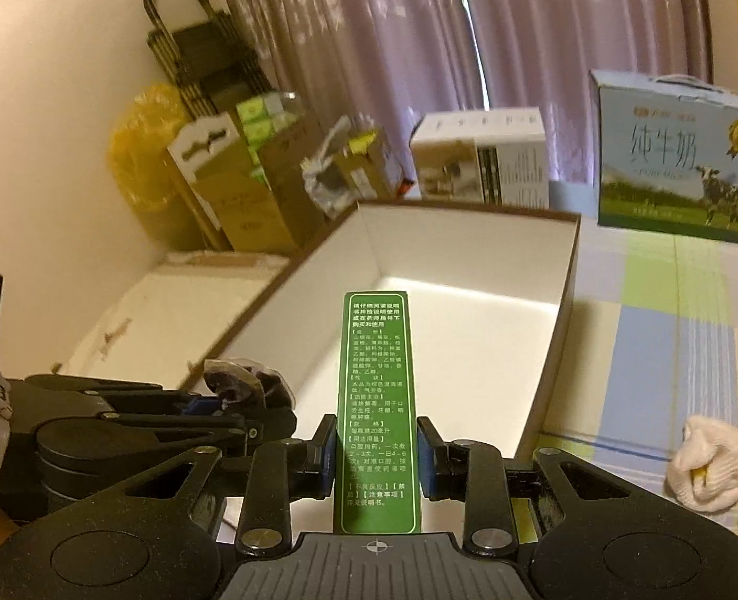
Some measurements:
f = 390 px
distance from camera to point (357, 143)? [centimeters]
107.1
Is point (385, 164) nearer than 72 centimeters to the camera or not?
no
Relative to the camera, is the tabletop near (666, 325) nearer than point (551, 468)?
no
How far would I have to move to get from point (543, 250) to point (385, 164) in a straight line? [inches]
32.2
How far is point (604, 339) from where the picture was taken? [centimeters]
34.0
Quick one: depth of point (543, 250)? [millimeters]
353
